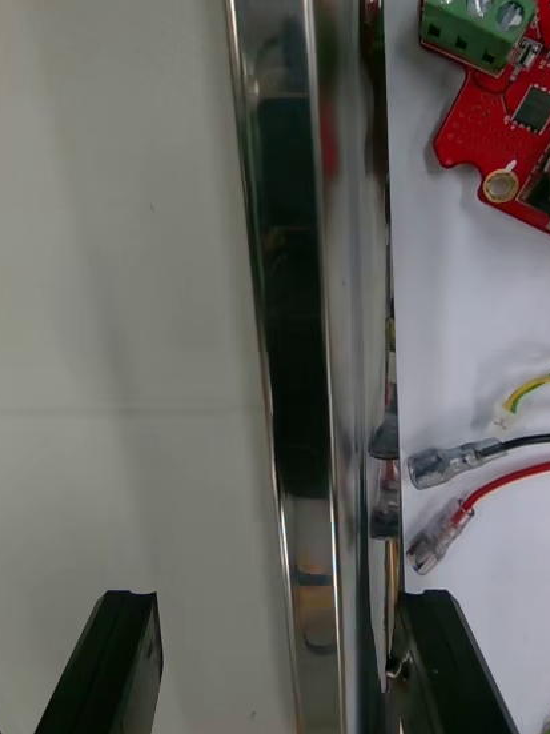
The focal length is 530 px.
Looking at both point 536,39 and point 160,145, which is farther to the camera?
point 160,145

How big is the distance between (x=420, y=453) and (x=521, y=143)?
0.07m

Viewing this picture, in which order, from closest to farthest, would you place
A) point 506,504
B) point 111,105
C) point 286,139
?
point 286,139 < point 111,105 < point 506,504

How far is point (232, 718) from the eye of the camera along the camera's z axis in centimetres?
18.5

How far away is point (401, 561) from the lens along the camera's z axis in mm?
141

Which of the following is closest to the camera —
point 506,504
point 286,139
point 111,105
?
point 286,139

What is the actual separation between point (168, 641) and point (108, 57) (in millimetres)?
166

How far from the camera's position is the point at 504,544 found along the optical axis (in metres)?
0.13

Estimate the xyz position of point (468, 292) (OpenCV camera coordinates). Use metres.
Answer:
(0.040, -0.016, 0.109)

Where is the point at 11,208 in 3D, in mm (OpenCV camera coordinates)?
(-60, -36, 117)

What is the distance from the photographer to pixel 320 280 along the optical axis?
81 millimetres

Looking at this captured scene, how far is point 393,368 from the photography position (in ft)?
0.39

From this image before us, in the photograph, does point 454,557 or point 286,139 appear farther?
point 454,557

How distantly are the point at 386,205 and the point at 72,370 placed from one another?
0.282 feet

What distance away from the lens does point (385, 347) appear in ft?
0.38

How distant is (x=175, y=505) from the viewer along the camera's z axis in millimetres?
148

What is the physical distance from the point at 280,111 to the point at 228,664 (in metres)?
0.17

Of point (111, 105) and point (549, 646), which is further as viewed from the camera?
point (549, 646)

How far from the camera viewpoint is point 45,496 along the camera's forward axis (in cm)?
15.3

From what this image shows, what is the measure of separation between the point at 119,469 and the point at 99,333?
0.04 m

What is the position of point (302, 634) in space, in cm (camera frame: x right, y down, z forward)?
(0.6, 5.7, 11.4)

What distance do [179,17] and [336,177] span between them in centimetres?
5.1

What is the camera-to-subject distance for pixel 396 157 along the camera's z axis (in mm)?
100
